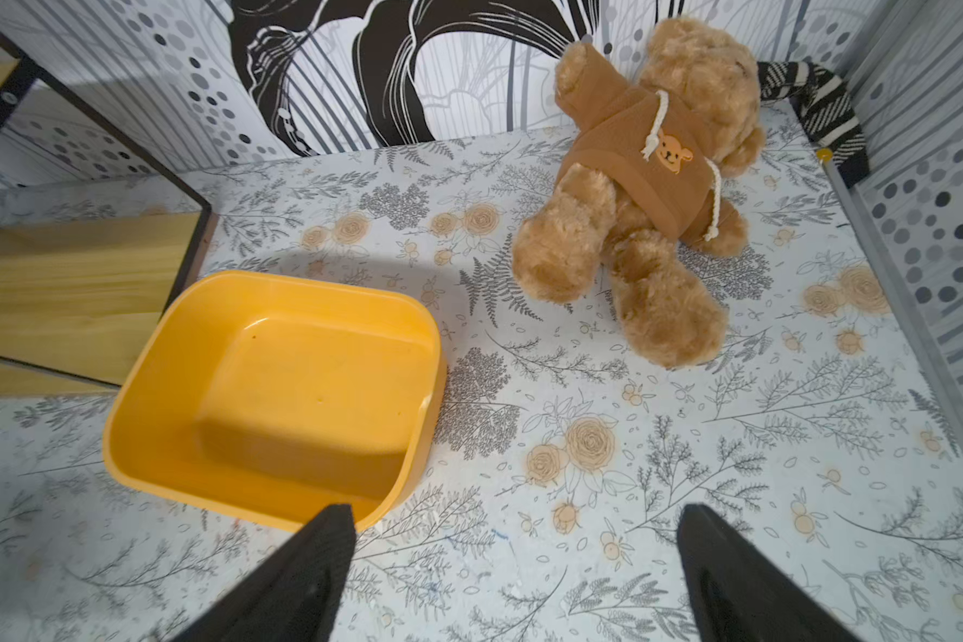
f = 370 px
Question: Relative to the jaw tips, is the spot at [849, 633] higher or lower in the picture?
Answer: lower

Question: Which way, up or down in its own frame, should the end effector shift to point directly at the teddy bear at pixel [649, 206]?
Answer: up

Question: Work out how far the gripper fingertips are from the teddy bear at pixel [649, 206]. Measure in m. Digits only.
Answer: 0.253

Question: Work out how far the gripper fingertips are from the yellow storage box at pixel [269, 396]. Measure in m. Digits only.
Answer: 0.332

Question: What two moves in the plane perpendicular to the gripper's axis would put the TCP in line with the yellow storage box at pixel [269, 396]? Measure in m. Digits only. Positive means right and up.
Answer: (-0.230, -0.124)

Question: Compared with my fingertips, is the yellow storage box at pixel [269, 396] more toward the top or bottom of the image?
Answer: top

